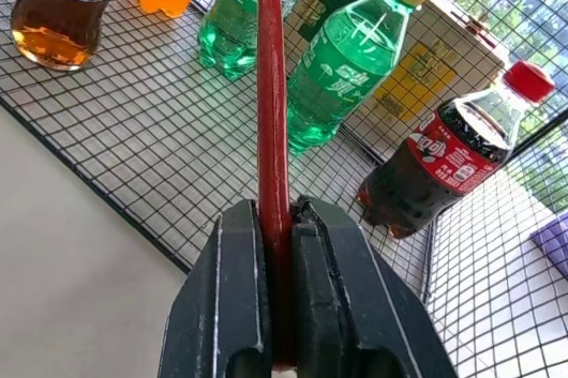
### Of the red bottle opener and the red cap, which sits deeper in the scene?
The red cap

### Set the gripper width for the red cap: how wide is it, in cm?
About 2.8 centimeters

